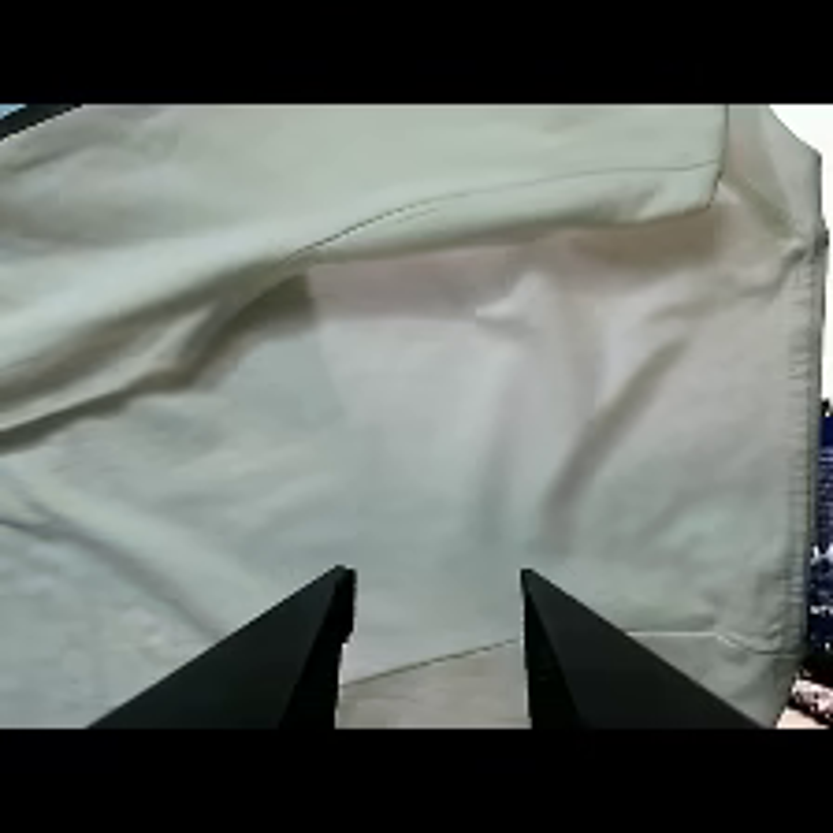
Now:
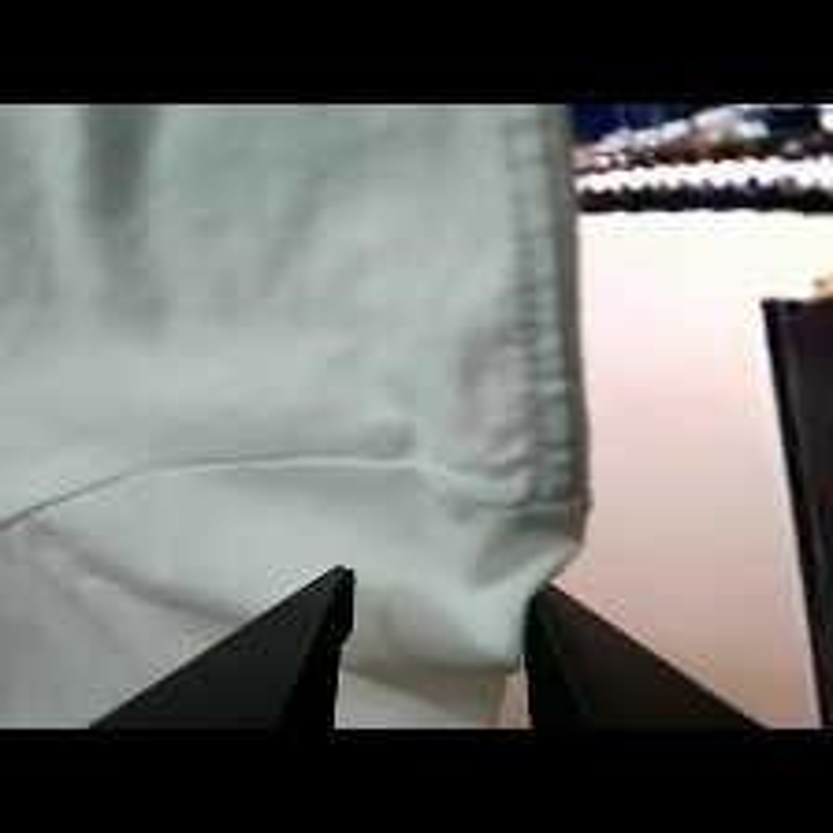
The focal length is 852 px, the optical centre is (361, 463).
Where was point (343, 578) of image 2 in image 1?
on the gripper
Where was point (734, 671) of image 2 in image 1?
out of view
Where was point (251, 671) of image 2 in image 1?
on the gripper
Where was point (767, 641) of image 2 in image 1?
out of view
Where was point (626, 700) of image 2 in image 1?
on the gripper
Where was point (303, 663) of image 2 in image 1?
on the gripper
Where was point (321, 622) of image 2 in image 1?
on the gripper
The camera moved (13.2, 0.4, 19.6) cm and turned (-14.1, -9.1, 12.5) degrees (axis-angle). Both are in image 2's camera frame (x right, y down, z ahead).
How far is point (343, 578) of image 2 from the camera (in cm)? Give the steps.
In image 1: it moves with the camera, so can't triangulate
Estimated depth ≈ 15.9 cm
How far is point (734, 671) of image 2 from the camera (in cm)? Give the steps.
In image 1: out of view, so can't triangulate
Estimated depth ≈ 18.7 cm
